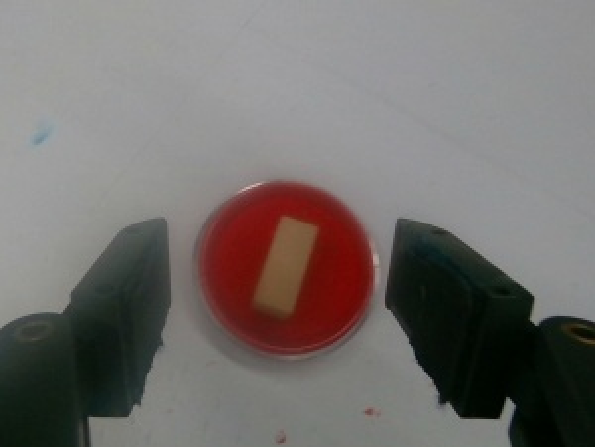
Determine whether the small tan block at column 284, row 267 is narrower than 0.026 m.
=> yep
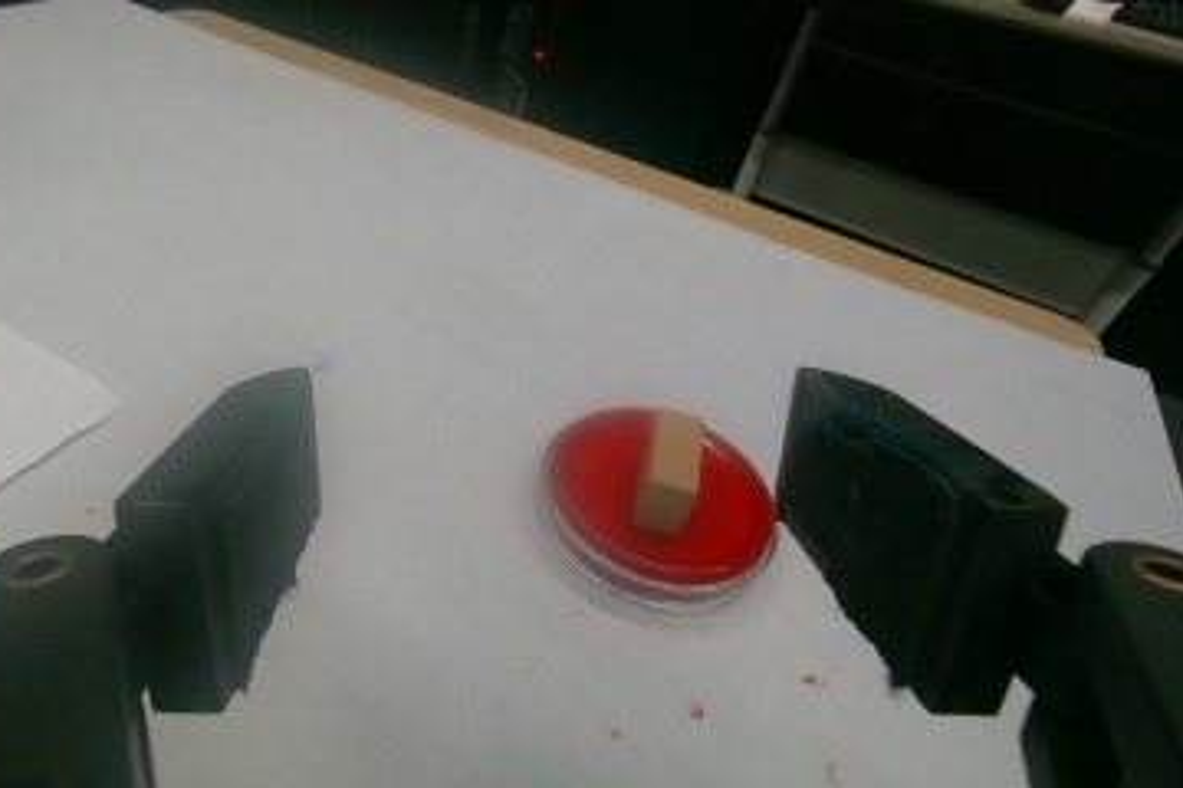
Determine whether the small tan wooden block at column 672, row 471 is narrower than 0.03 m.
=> yep
